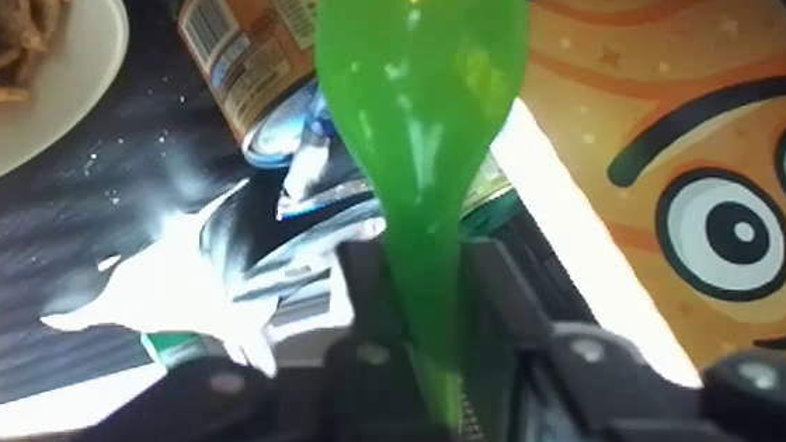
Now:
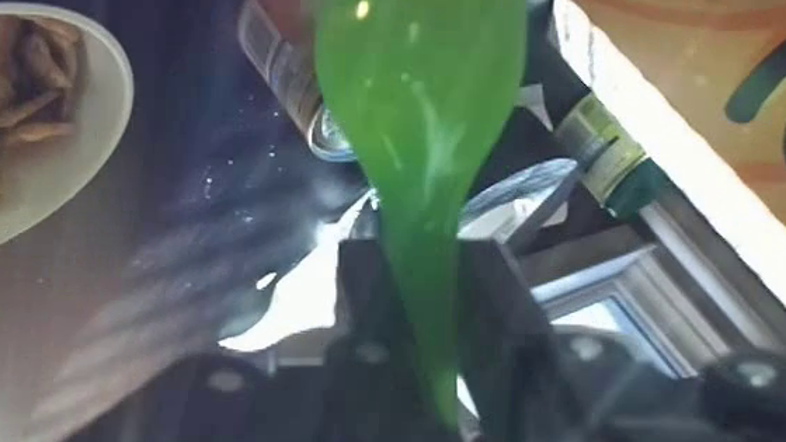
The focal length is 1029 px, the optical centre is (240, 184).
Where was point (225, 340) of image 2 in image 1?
[47, 317]
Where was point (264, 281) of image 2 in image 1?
[106, 263]
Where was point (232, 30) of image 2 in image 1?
[175, 10]
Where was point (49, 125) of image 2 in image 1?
[3, 88]
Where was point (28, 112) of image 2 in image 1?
out of view
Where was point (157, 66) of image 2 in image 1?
hidden
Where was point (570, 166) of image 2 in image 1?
hidden
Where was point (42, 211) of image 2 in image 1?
out of view
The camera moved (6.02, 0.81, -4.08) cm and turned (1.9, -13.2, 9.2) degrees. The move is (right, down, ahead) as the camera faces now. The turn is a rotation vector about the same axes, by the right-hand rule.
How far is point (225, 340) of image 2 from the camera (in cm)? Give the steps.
In image 1: (47, 317)
Lens distortion: small
Corrected for the turn = (47, 317) rotated by (-1.9, 13.2, -9.2) degrees = (311, 360)
Shift in x = 311 - 225 = 86 px
Pixels from centre = 311 - 240 = 71 px
Depth = (focal length * move right - pixels from centre * move ahead) / shift = (1029 * 6.02 - 71 * (-4.08)) / 86 = (6194.58 - (-289.68)) / 86 = 6484.26 / 86 = 75.4 cm
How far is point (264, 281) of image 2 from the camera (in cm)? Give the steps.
In image 1: (106, 263)
Lens distortion: small
Corrected for the turn = (106, 263) rotated by (-1.9, 13.2, -9.2) degrees = (360, 299)
Shift in x = 360 - 264 = 96 px
Pixels from centre = 360 - 240 = 120 px
Depth = (focal length * move right - pixels from centre * move ahead) / shift = (1029 * 6.02 - 120 * (-4.08)) / 96 = (6194.58 - (-489.6)) / 96 = 6684.18 / 96 = 69.6 cm
